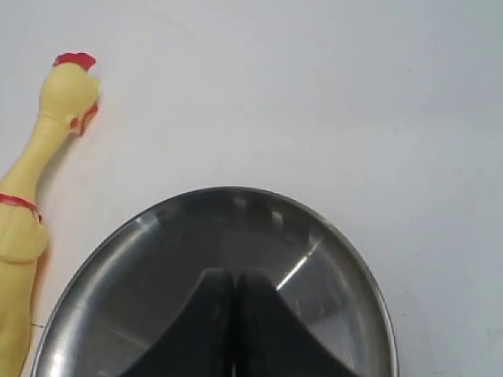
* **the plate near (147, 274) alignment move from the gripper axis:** left: 5.9 cm and down: 14.8 cm
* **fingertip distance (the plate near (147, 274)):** 33.1 cm
